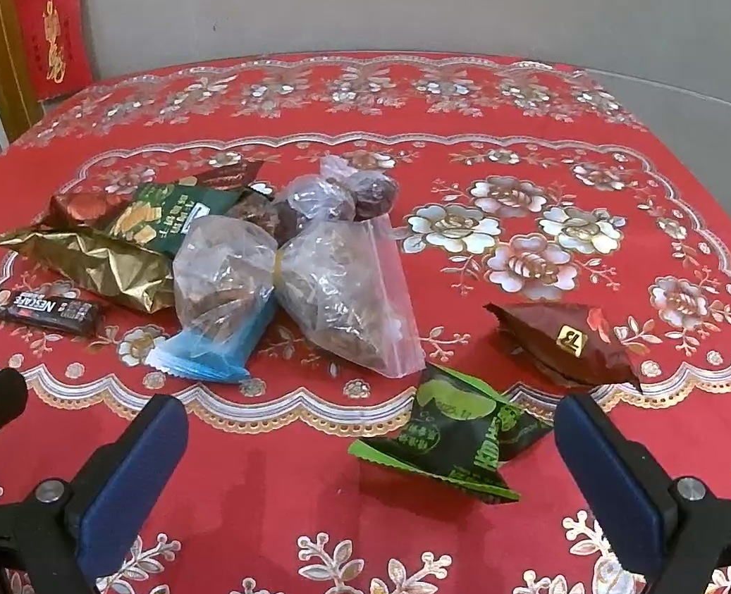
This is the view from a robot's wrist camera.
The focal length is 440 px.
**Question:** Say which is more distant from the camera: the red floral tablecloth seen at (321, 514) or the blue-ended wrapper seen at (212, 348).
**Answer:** The blue-ended wrapper

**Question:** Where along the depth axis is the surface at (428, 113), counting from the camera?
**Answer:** 40.4 cm

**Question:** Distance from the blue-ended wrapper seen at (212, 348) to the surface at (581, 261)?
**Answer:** 21.8 cm

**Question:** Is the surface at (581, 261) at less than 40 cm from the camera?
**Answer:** Yes

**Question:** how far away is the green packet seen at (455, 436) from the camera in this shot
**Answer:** 14.4 cm

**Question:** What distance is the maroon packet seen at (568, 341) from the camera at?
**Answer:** 16.4 cm

